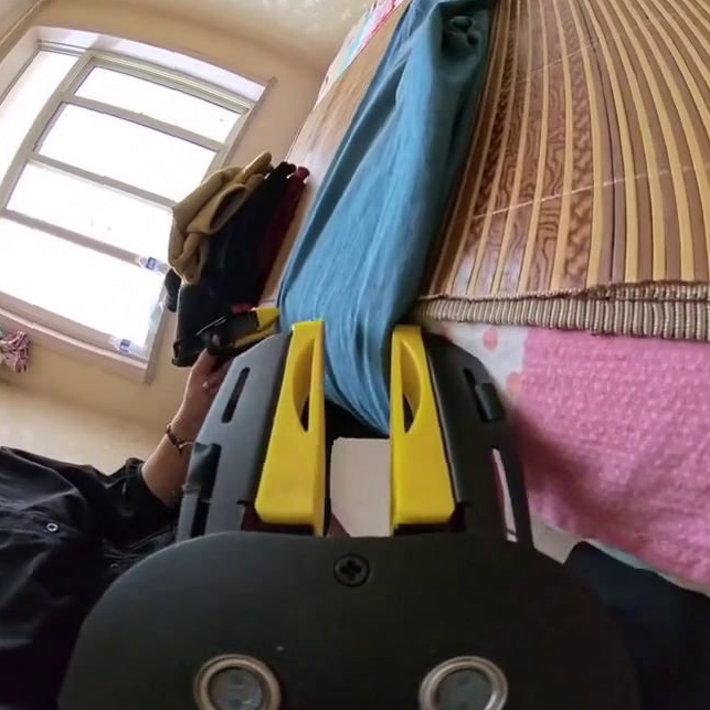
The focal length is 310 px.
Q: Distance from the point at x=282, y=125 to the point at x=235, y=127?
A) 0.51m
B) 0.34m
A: B)
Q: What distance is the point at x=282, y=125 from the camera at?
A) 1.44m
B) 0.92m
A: A)
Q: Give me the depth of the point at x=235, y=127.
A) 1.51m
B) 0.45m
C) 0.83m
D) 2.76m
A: A)
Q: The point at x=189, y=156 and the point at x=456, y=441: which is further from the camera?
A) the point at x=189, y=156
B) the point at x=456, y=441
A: A)
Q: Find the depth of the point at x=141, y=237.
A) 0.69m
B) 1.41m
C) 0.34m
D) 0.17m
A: B)
